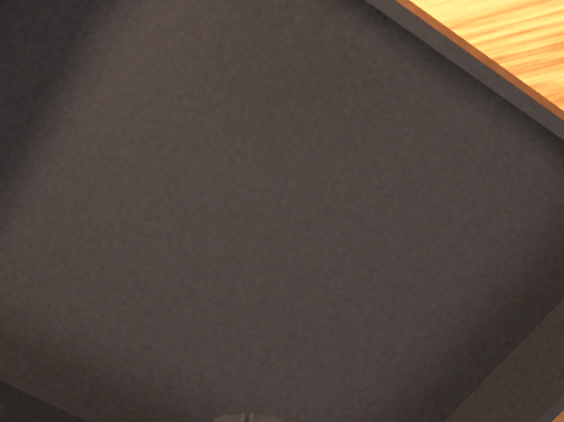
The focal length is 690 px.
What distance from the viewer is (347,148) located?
22.7 cm

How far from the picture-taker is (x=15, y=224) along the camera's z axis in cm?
24.6

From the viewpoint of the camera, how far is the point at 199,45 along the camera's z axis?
0.215m

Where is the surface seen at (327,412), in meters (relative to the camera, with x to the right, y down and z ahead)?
(0.018, 0.080, 0.277)

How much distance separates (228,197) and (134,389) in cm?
9.3

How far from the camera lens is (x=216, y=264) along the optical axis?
0.249m

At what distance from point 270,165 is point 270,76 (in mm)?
31

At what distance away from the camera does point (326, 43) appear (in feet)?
0.697

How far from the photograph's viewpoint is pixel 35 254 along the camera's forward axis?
25.1 cm

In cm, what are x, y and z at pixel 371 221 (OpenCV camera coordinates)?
(3.1, 0.4, 23.9)

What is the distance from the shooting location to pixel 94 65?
0.219 meters

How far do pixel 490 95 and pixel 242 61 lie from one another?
0.080 metres

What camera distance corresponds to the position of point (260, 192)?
0.236 meters
